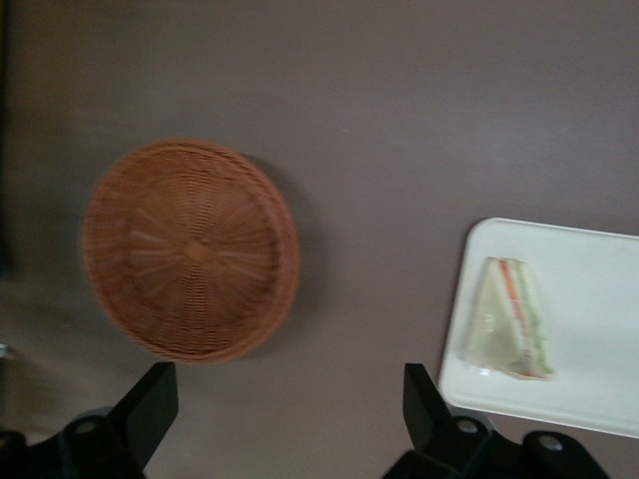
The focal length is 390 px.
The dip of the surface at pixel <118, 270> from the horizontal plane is 51°.
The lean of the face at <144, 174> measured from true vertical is 37°.
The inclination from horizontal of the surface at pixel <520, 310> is 7°.
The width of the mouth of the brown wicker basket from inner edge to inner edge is 273 millimetres.
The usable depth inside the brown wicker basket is 45 millimetres.
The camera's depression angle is 79°.
